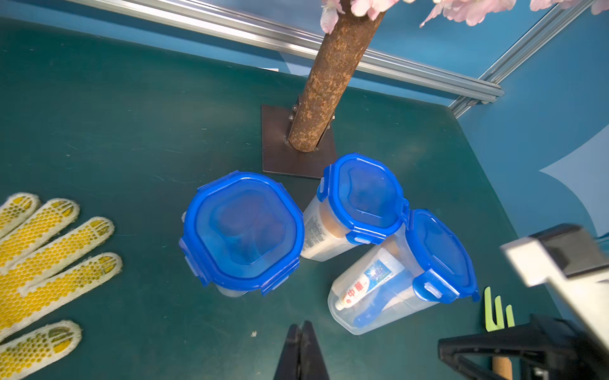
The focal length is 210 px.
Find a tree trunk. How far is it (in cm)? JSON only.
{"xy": [343, 48], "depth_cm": 23.5}
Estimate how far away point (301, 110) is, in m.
0.32
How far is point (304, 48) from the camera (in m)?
0.38
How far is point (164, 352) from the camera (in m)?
0.22
